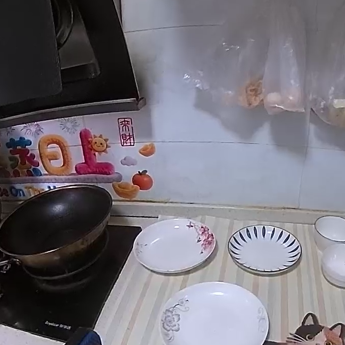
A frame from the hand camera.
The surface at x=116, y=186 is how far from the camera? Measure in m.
around 0.899 m
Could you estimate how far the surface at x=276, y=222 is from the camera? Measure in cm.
around 80.8 cm
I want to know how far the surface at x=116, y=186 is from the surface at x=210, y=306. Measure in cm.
around 45.6 cm
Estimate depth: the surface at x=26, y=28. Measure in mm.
around 514 mm
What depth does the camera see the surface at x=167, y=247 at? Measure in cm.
around 76.7 cm
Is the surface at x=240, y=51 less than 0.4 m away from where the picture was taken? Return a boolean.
false
